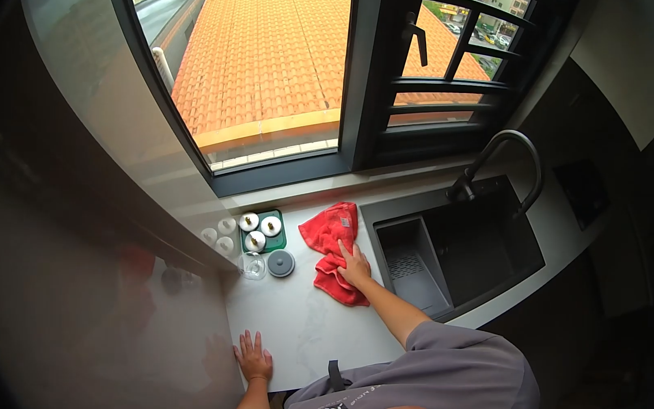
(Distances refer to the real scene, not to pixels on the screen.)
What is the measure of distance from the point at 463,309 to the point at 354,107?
0.74m

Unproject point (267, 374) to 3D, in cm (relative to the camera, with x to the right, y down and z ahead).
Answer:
(-18.1, 49.8, 59.1)

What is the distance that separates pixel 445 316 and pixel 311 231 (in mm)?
547

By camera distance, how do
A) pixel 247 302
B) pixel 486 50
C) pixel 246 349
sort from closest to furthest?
pixel 486 50
pixel 246 349
pixel 247 302

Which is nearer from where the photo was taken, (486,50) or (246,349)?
(486,50)

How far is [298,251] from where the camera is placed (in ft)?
2.60

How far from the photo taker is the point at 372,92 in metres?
0.54

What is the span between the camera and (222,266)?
658 mm

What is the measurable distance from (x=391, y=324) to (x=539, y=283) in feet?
6.44

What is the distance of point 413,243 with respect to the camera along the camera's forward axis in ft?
3.31

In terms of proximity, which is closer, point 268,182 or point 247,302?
point 247,302

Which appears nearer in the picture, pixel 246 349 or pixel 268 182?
pixel 246 349

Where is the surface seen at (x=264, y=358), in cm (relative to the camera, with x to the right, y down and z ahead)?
(-18.9, 45.3, 61.4)

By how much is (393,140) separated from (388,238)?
18.23 inches

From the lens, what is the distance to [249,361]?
2.000 ft

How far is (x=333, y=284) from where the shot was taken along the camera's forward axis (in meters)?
0.73

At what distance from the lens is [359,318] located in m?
0.69

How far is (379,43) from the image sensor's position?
16.57 inches

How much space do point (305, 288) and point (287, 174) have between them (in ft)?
1.28

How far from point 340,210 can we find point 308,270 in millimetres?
214

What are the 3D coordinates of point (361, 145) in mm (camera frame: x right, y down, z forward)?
(103, -177, 731)

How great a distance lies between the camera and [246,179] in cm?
84.3

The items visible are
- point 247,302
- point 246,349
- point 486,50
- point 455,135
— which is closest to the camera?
point 486,50
